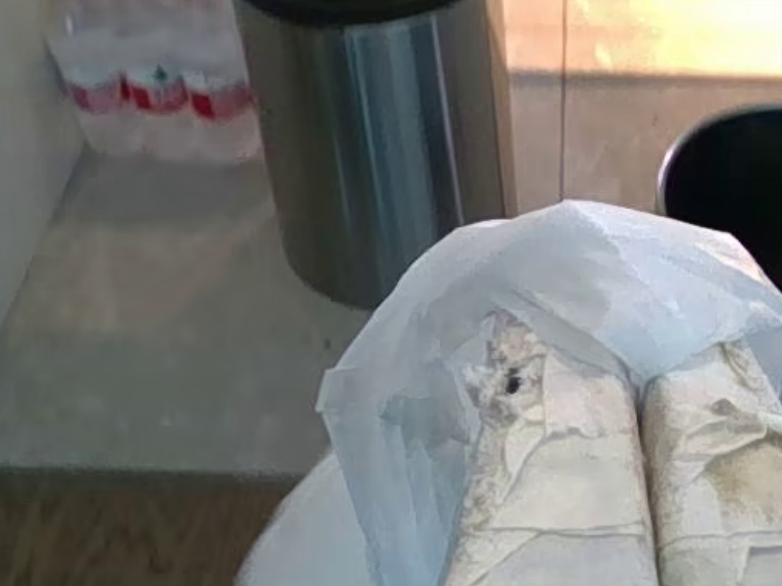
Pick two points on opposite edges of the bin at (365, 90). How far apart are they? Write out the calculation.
Actual size ≈ 20.6 cm
Endpoints: (260, 113), (505, 62)
Size in the image = sqrt((505 - 260)^2 + (113 - 62)^2) = 250 px
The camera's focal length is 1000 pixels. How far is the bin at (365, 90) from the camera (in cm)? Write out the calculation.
Distance = focal length * actual size / size in the image = 1000 * 20.6 / 250 = 82.4 cm
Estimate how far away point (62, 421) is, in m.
0.89
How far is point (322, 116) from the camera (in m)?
0.79
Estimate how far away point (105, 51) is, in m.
0.99
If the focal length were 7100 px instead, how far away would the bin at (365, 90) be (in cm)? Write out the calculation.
Distance = focal length * actual size / size in the image = 7100 * 20.6 / 250 = 585.0 cm
